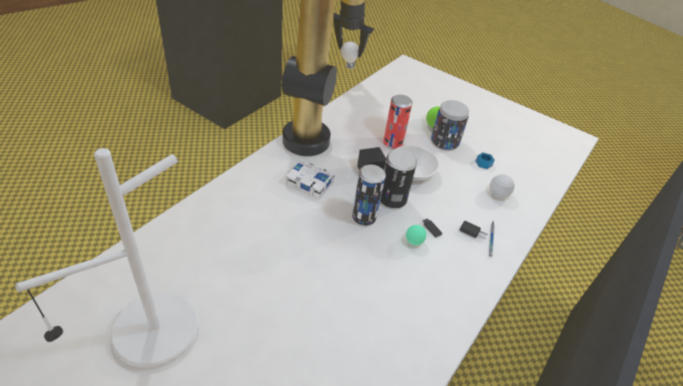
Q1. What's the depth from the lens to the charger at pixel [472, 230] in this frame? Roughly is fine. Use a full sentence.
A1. In camera coordinates, the charger at pixel [472, 230] has a depth of 42 inches.

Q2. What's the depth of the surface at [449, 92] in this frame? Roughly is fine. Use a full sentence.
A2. In camera coordinates, the surface at [449, 92] has a depth of 59 inches.

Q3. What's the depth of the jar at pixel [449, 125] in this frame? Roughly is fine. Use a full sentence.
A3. In camera coordinates, the jar at pixel [449, 125] has a depth of 48 inches.

